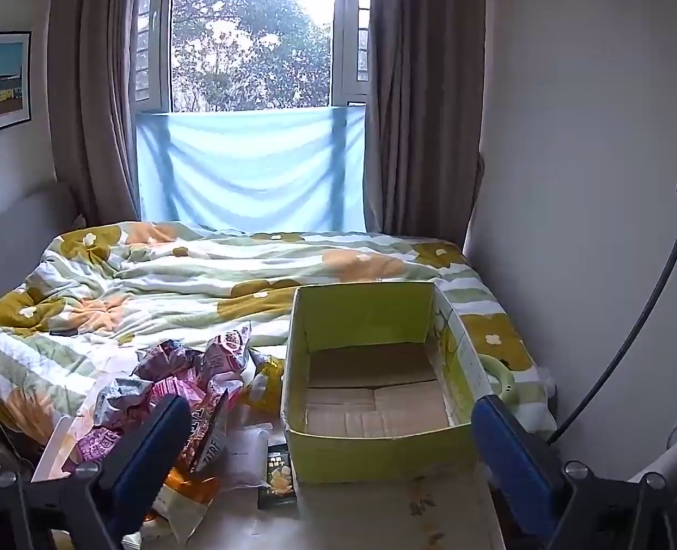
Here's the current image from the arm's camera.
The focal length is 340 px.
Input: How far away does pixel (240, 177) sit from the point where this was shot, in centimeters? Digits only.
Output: 166.3
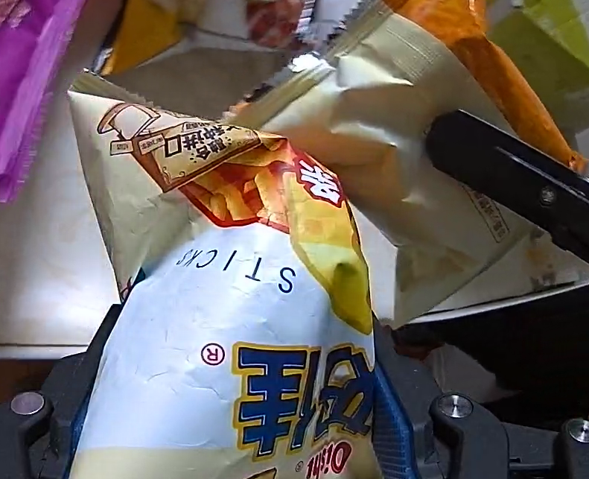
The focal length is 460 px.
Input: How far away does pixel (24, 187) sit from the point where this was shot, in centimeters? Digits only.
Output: 18.3
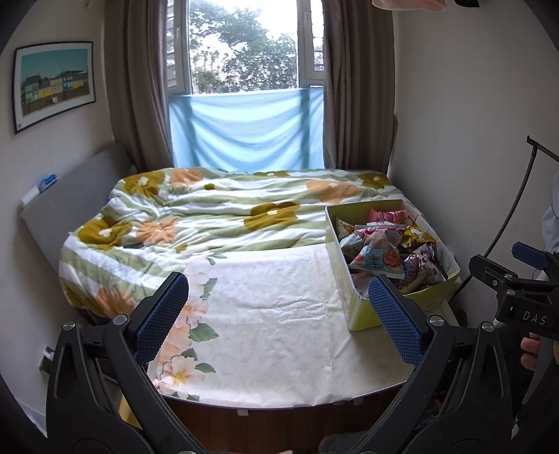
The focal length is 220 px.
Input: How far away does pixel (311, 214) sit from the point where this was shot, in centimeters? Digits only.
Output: 106.7
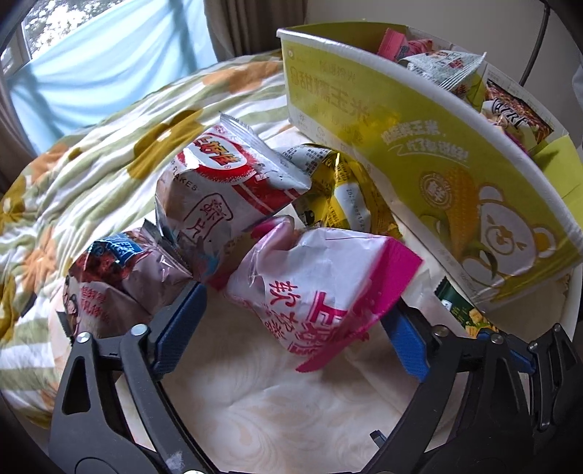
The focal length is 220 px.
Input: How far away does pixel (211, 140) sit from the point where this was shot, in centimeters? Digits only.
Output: 13.2
